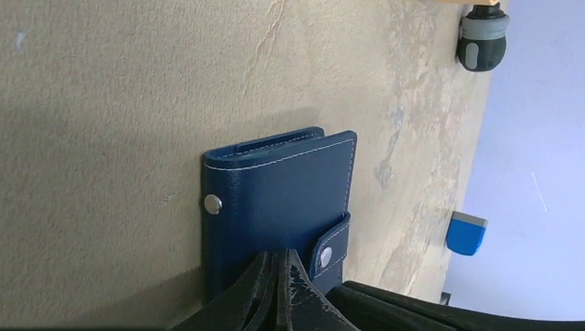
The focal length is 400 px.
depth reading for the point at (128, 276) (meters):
0.114
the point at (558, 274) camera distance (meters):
0.543
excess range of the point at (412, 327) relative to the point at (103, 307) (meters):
0.025
